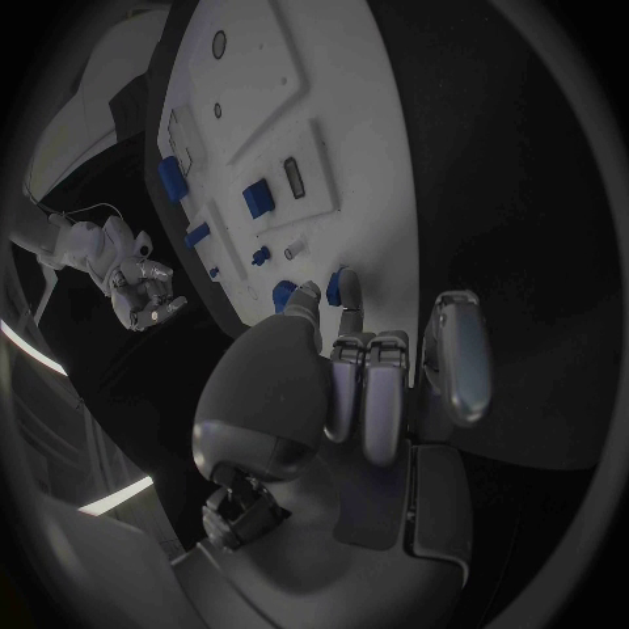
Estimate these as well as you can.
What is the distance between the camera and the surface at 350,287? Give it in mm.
128 mm.

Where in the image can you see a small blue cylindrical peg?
334,288

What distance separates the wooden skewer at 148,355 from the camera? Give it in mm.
Wooden skewer not visible.

